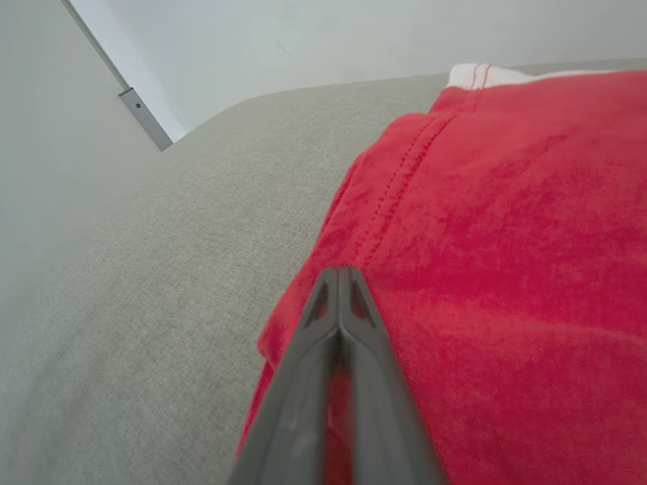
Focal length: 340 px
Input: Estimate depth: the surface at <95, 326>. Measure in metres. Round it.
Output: I'd estimate 0.24 m.
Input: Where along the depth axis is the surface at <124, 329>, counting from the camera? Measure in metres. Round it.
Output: That's 0.22 m.
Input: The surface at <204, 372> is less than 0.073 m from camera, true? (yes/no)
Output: No
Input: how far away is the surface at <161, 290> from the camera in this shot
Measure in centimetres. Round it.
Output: It's 23 cm away.
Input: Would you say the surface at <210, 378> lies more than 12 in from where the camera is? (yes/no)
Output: No
